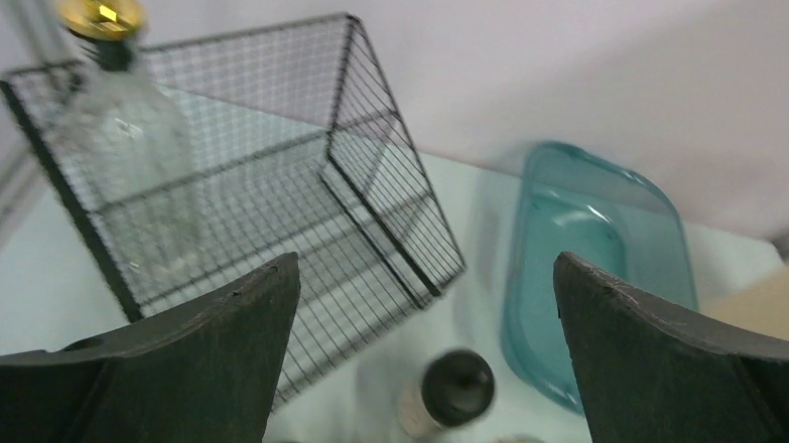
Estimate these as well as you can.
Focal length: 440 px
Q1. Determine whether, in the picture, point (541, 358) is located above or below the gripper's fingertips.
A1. Point (541, 358) appears below the gripper's fingertips in the picture.

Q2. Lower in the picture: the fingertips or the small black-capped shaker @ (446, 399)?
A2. In the picture, the small black-capped shaker @ (446, 399) appears lower than the fingertips.

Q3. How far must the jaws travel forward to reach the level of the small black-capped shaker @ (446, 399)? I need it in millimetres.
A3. About 30 millimetres, forward only.

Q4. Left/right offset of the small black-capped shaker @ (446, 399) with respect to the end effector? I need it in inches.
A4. It's 0.6 inches to the right.

